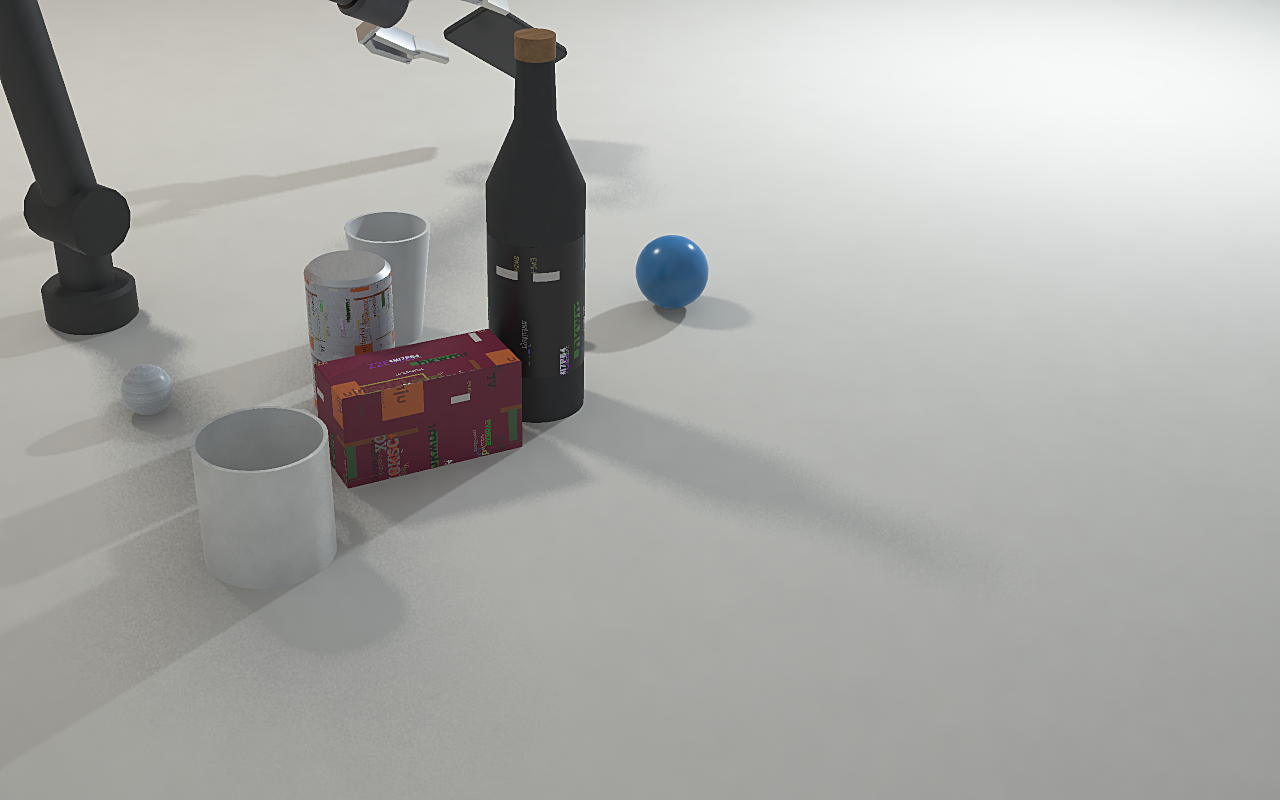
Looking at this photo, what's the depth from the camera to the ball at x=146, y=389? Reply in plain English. It's 121.9 centimetres away.
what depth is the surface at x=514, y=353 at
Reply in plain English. Roughly 122.2 centimetres.
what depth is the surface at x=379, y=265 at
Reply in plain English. I'd estimate 121.0 centimetres.
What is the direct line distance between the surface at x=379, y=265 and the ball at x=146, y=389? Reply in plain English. Estimated: 20.5 centimetres.
